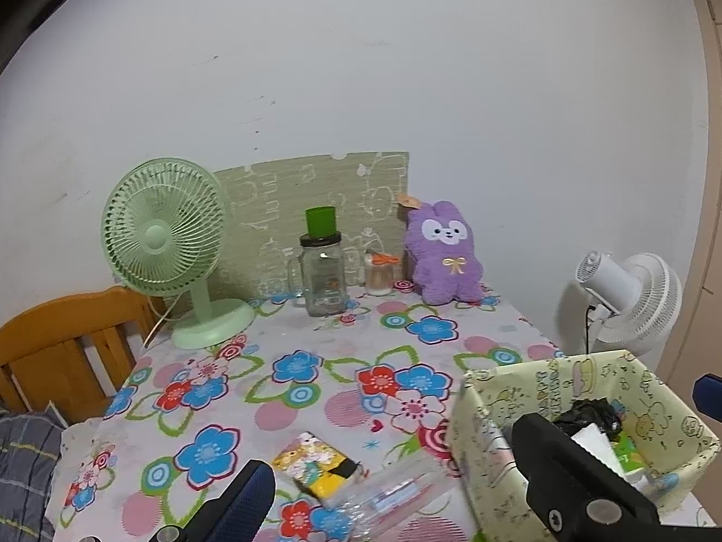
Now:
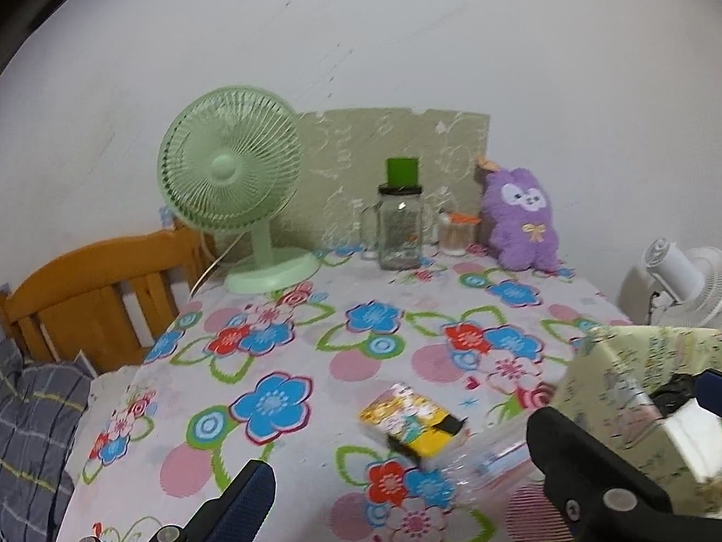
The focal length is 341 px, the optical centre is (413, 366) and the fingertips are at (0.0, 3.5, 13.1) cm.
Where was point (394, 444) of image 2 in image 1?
[300, 486]
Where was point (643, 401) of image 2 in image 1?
[499, 445]
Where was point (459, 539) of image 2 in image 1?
out of view
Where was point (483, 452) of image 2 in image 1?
[373, 491]
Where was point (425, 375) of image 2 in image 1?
[336, 420]
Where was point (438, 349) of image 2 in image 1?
[350, 395]
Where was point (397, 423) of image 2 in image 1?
[299, 469]
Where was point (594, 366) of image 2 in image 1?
[466, 410]
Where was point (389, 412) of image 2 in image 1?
[294, 459]
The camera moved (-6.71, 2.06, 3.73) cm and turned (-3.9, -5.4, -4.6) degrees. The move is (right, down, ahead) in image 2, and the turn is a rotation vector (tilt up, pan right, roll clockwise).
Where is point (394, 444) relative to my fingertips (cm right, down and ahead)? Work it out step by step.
In image 1: (300, 486)
Lens distortion: too large to triangulate
Depth ≈ 26.5 cm
Right of the camera = (x - centre x) × depth / focal length = (394 - 413) × 26.5 / 341 = -1.5 cm
Down from the camera = (y - centre y) × depth / focal length = (444 - 366) × 26.5 / 341 = 6.1 cm
From the fingertips = (right, down, depth) - fingertips = (-1.5, 6.1, 26.5) - (0.0, 3.5, 13.1) = (-1.5, 2.6, 13.4) cm
If I closed now, would that point be between the fingertips? no
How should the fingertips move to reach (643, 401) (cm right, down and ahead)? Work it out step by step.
In image 1: (499, 445)
Lens distortion: too large to triangulate
Depth ≈ 17.1 cm
Right of the camera ≈ 13.9 cm
Down from the camera ≈ 2.1 cm
From the fingertips = (right, down, depth) - fingertips = (13.9, 2.1, 17.1) - (0.0, 3.5, 13.1) = (13.9, -1.4, 4.0) cm
If I closed now, would that point be between the fingertips? no
